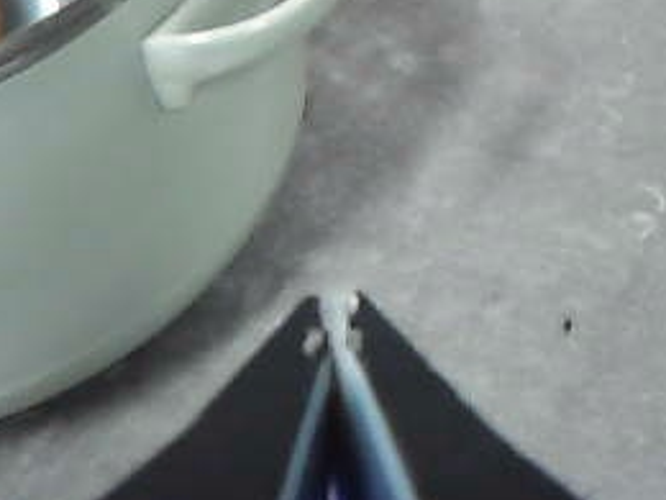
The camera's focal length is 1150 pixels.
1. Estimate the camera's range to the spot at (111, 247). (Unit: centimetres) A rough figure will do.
31
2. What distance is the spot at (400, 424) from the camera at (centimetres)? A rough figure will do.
10
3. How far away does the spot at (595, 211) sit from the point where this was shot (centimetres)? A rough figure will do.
38
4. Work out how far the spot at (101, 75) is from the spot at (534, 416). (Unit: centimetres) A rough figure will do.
16
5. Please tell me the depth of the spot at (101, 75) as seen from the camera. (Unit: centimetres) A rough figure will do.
27
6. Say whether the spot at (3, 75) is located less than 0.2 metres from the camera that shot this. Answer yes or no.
No
